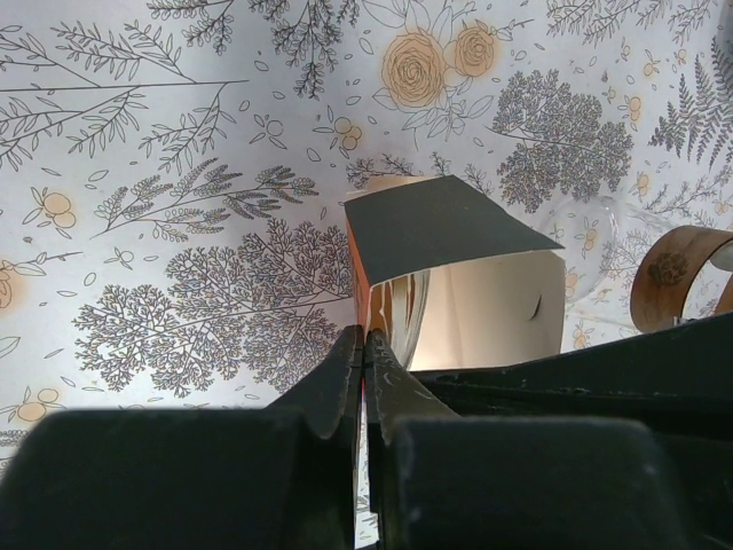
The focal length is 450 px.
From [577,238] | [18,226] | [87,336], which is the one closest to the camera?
[18,226]

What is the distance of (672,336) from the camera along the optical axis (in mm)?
101

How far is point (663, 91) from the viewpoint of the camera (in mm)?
323

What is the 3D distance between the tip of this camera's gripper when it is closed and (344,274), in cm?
12.0

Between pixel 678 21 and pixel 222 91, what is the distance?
316 mm

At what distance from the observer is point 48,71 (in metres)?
0.186

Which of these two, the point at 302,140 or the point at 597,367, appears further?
the point at 302,140

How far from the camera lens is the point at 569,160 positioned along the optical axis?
1.011 feet

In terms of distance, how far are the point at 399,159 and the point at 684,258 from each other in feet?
0.540

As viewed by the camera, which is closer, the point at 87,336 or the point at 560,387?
the point at 560,387

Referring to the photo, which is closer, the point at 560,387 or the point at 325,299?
the point at 560,387

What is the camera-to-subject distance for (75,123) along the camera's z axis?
0.640 feet

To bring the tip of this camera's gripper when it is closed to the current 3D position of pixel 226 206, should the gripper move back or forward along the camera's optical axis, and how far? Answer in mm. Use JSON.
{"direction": "forward", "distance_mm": 81}

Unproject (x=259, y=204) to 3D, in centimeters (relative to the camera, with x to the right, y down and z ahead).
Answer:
(-5.7, -3.9, 23.6)

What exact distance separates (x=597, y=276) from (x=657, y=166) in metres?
0.096

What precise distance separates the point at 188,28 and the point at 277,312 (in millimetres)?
148

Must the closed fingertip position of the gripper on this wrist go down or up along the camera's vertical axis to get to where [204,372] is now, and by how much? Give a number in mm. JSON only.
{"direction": "down", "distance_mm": 34}

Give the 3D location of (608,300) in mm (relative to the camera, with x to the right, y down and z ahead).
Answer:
(199, 18, 367)

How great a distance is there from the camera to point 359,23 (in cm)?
22.9

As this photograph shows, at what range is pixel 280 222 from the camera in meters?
0.243

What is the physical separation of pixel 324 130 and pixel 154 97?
8.3 centimetres

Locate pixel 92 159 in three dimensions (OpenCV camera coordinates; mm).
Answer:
(-126, -54, 201)

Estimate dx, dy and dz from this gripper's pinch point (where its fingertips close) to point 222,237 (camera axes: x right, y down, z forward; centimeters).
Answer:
(-7.4, -4.1, 8.5)

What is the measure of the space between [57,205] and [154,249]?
0.044 meters

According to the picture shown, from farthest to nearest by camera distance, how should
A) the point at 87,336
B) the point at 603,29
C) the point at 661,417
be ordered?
1. the point at 603,29
2. the point at 87,336
3. the point at 661,417

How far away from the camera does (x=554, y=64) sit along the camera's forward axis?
0.281 metres

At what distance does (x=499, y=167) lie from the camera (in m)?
0.288
